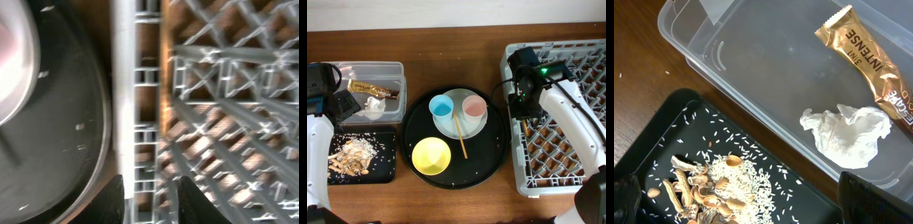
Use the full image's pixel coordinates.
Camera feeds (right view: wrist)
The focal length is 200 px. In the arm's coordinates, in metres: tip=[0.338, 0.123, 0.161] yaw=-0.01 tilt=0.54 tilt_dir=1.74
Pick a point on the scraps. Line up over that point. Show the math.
Scraps: pixel (708, 186)
Spot straight below the gripper: (753, 147)
Offset right in the picture ≈ -0.058 m
Offset up in the picture ≈ -0.050 m
Picture right, in the arm's axes = (cos(yaw), sin(yaw)) = (cos(-0.01), sin(-0.01)) = (1.000, -0.010)
Picture up, in the arm's axes = (-sin(yaw), cos(yaw)) = (0.010, 1.000)
Move = offset right × picture right + offset up × picture up = -0.058 × (1.000, -0.010) + (-0.050) × (0.010, 1.000) = (-0.059, -0.049) m
Goal = tip + move = (0.338, 0.123) + (-0.059, -0.049) = (0.279, 0.074) m
Distance to move = √((-0.059)² + (-0.049)²) = 0.077 m
Lined up before moving (within 0.02 m)? 0.077 ≥ 0.02, so no
